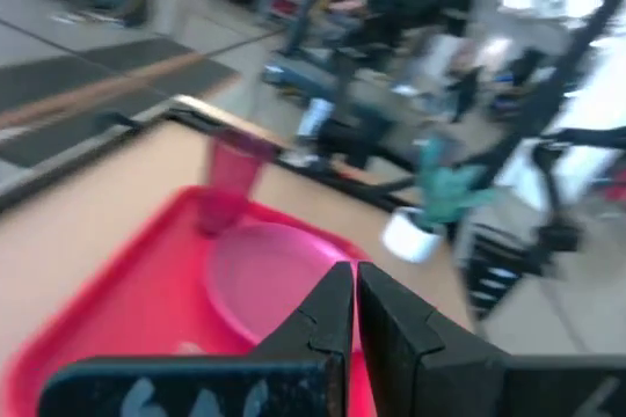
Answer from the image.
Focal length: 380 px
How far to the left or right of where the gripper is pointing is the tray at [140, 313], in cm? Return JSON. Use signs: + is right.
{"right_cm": -23.0}
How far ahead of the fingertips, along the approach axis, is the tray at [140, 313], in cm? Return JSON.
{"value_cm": 28.7}
